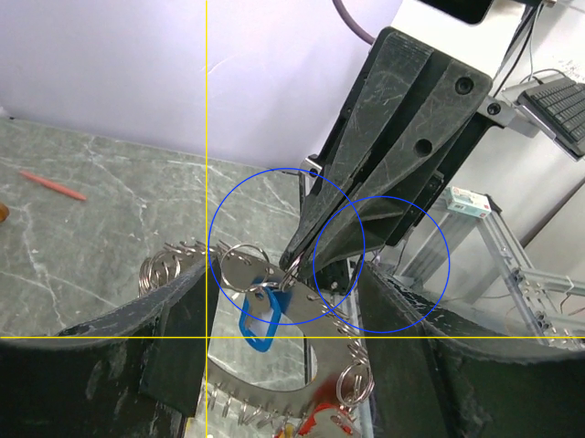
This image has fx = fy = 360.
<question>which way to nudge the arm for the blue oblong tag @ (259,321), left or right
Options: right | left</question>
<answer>left</answer>
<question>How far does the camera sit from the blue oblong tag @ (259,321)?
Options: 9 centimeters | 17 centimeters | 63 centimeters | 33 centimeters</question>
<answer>17 centimeters</answer>
